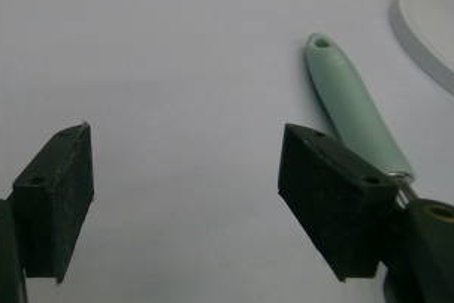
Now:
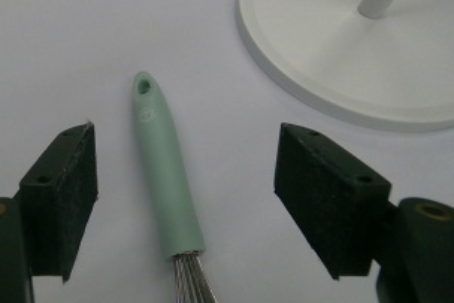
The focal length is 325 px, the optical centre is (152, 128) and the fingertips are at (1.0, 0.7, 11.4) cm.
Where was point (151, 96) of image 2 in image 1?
[332, 50]
